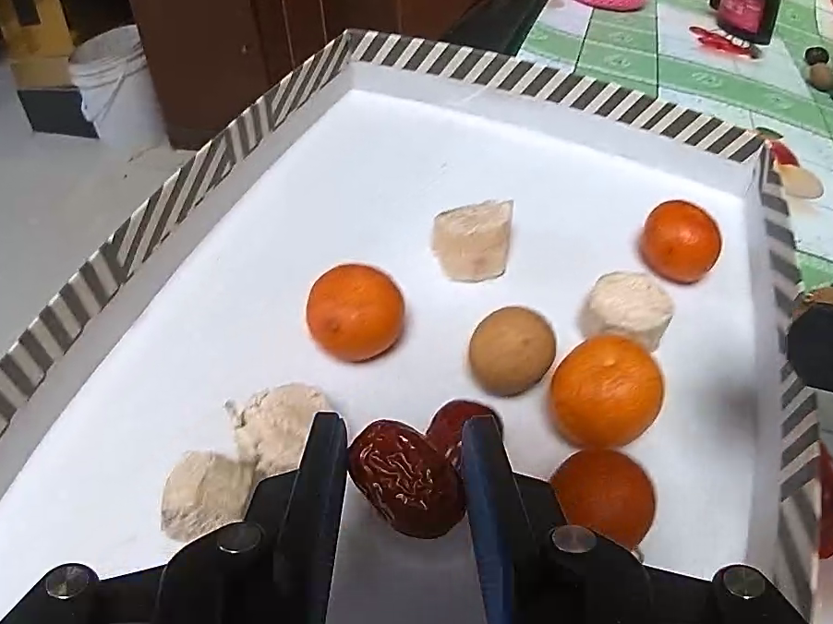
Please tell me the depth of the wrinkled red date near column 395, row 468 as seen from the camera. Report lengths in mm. ~116 mm
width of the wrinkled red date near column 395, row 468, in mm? ~19 mm
